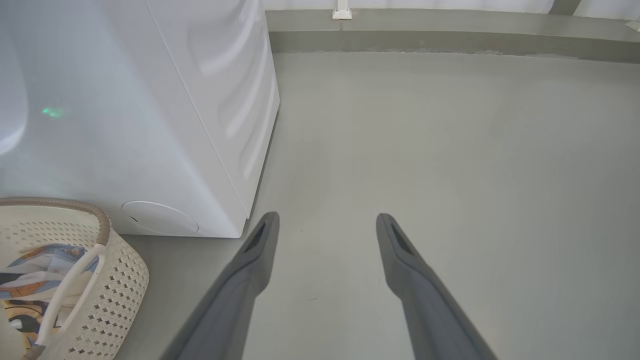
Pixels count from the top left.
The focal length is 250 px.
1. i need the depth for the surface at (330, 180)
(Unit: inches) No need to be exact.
19 in.
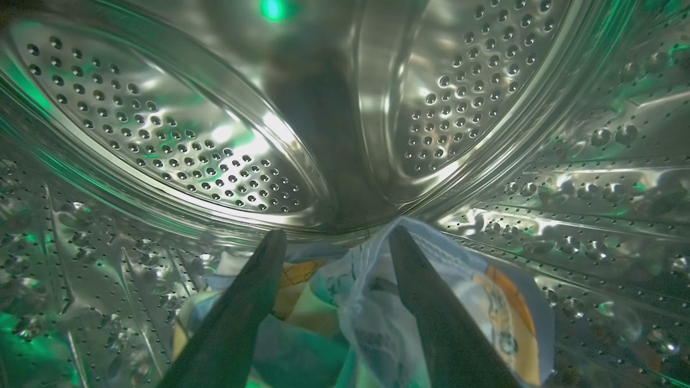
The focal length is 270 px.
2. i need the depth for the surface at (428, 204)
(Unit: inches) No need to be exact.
12 in.
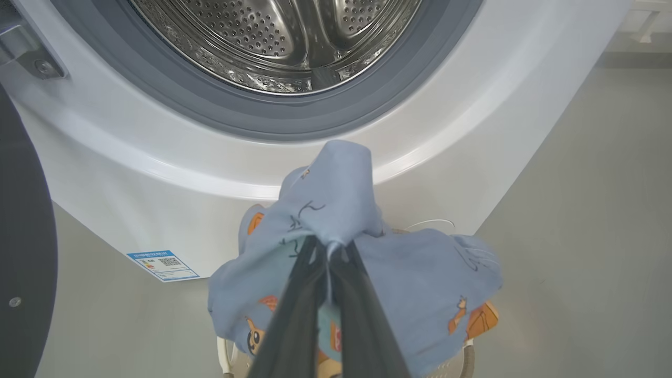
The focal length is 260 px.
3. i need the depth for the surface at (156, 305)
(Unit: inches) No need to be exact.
17 in.
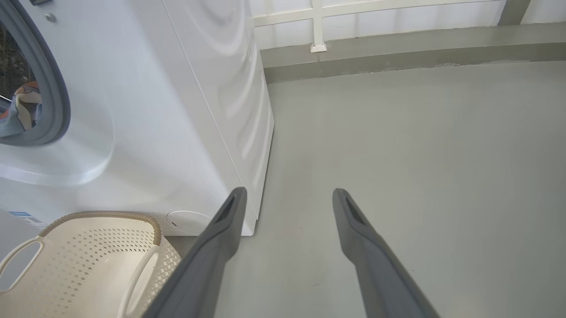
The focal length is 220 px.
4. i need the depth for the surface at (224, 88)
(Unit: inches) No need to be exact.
13 in.
